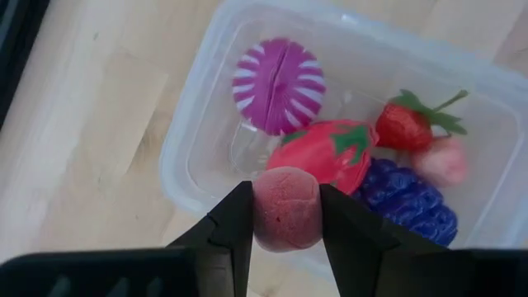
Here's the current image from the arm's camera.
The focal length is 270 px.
* **grip width for the purple-and-white striped ball at (279, 89):** 51 millimeters.
* **the purple-and-white striped ball at (279, 89) depth (from camera):** 141 millimeters.
* **the strawberry at (406, 120) camera depth:** 146 millimeters.
